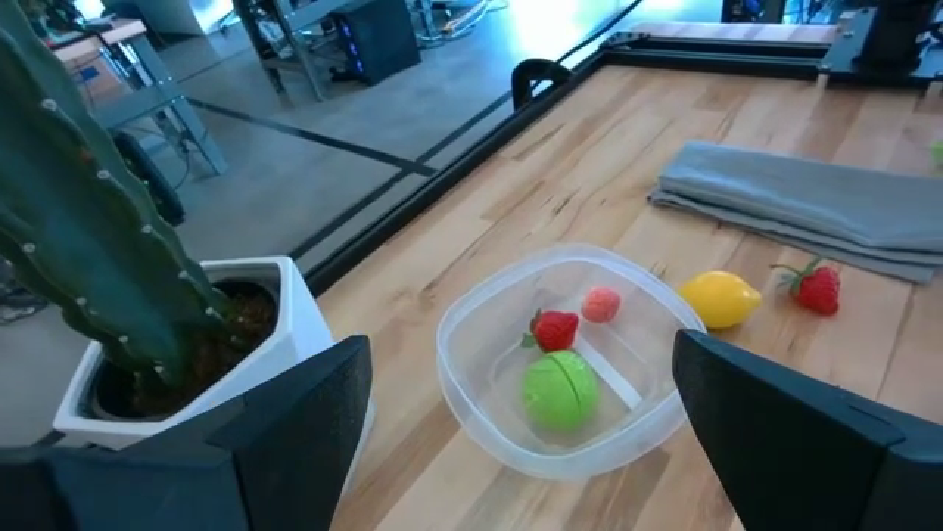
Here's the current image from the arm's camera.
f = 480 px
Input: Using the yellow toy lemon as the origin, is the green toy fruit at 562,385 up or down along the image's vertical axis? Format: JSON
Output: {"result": "down"}
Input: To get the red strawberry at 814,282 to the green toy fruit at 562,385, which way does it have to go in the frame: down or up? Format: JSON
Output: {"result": "down"}
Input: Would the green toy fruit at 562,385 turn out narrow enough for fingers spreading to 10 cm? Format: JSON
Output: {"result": true}
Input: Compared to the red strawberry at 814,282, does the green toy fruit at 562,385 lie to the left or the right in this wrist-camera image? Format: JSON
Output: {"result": "left"}
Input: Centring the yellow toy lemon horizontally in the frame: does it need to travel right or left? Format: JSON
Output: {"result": "left"}
